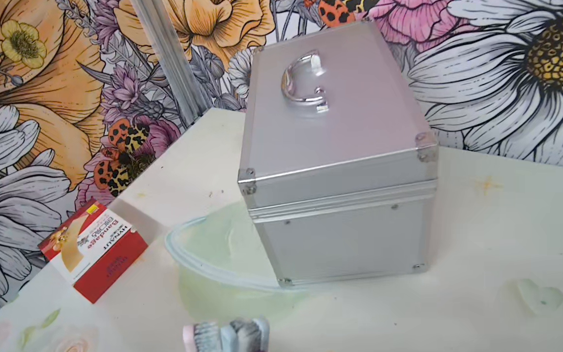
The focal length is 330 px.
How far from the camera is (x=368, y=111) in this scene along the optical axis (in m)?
0.298

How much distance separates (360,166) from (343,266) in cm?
12.9

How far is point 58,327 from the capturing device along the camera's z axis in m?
0.407

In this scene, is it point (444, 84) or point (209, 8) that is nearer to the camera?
point (444, 84)

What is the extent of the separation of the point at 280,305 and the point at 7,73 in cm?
49.4

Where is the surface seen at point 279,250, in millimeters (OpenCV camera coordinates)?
(-4, 71, 334)

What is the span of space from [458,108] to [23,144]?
2.092 feet

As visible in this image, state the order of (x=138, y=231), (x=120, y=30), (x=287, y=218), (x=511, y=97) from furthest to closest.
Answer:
(x=120, y=30) → (x=138, y=231) → (x=511, y=97) → (x=287, y=218)

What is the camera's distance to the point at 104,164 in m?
0.606

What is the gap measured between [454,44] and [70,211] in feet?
2.099

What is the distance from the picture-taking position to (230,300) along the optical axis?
381 millimetres

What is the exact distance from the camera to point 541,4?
34.6 centimetres

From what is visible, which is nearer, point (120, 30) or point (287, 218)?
point (287, 218)

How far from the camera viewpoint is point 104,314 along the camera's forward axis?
1.328ft

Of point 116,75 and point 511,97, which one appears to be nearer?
point 511,97

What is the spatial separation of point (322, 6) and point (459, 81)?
0.644ft

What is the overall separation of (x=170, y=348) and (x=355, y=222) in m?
0.242

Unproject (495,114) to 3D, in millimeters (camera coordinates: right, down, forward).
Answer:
(261, -70, 434)

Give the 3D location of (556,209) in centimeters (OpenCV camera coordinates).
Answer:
(28.9, 3.4, 37.5)

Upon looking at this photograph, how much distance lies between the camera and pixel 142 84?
25.38 inches

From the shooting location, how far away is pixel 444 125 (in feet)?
1.573

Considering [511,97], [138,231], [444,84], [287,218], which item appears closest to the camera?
[287,218]

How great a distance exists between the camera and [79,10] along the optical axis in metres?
0.526
